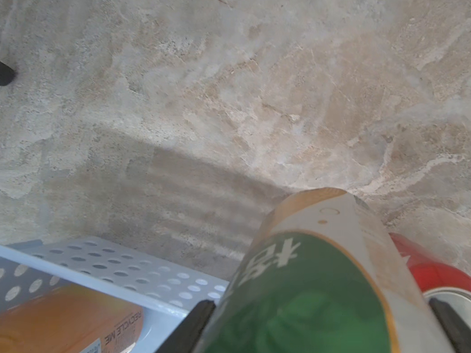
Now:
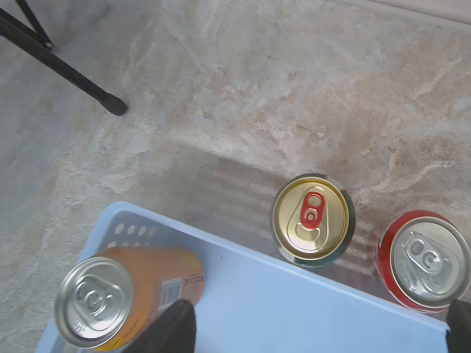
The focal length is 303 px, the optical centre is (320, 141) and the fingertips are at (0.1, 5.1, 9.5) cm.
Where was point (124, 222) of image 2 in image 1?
[3, 266]
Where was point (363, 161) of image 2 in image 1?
[350, 154]
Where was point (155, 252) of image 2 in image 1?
[51, 312]
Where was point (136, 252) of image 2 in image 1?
[9, 330]
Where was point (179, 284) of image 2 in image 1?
[95, 350]
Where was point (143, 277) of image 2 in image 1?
out of view
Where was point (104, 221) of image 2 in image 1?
out of view
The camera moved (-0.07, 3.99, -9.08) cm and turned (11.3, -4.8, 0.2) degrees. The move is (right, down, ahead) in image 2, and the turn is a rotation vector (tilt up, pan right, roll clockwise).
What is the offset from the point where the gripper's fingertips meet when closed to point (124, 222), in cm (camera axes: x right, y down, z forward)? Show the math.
In image 1: (3, 266)
Lens distortion: small
With the camera's turn undone = (3, 266) rotated by (-11.3, 4.8, -0.2) degrees = (24, 330)
Disparity in y = 330 - 222 = 108 px
Pixels from centre = 330 - 141 = 189 px
Depth = (focal length * move down - pixels from centre * move ahead) / disparity = (303 * 3.99 - 189 * (-9.08)) / 108 = (1208.97 - (-1716.12)) / 108 = 2925.09 / 108 = 27.1 cm
Right of the camera ≈ -17.5 cm
Down from the camera ≈ 6.8 cm
Offset = (right, down, depth) - fingertips = (-17.5, 6.8, 27.1) - (0.1, 5.1, 9.5) = (-17.6, 1.7, 17.6) cm
If I closed now, would that point be between the fingertips? no
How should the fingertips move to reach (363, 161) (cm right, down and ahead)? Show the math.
In image 1: (350, 154)
Lens distortion: small
With the camera's turn undone = (350, 154) rotated by (-11.3, 4.8, -0.2) degrees = (377, 216)
Disparity in y = 216 - 161 = 55 px
Pixels from centre = 216 - 141 = 75 px
Depth = (focal length * move down - pixels from centre * move ahead) / disparity = (303 * 3.99 - 75 * (-9.08)) / 55 = (1208.97 - (-681)) / 55 = 1889.97 / 55 = 34.4 cm
Right of the camera = (x - centre x) * depth / focal length = (363 - 320) * 34.4 / 303 = 4.9 cm
Down from the camera = (y - centre y) * depth / focal length = (161 - 141) * 34.4 / 303 = 2.3 cm
Offset = (right, down, depth) - fingertips = (4.9, 2.3, 34.4) - (0.1, 5.1, 9.5) = (4.8, -2.8, 24.9) cm
If I closed now, would that point be between the fingertips? no
